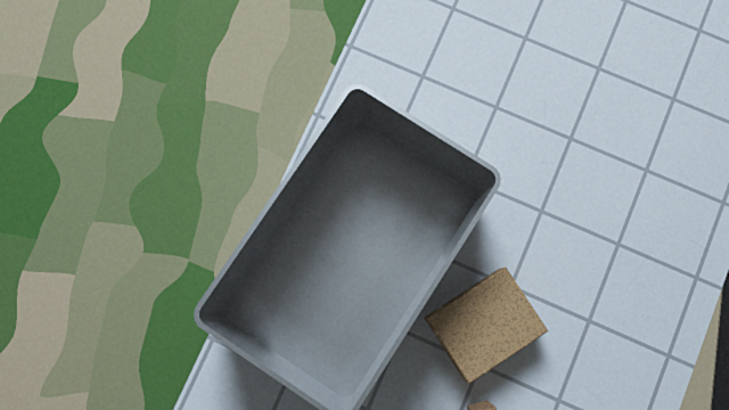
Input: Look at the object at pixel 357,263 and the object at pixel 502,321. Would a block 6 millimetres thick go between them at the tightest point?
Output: yes
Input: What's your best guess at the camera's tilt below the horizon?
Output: approx. 81°
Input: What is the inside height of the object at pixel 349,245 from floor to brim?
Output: approx. 72 millimetres
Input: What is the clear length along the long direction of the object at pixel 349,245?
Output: approx. 173 millimetres
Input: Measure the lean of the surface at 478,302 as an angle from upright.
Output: approx. 90°
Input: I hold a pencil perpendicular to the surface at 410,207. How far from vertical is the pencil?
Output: approx. 0°
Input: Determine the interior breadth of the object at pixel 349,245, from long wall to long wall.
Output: approx. 108 millimetres
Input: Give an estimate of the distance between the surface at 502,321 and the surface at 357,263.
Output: approx. 109 millimetres
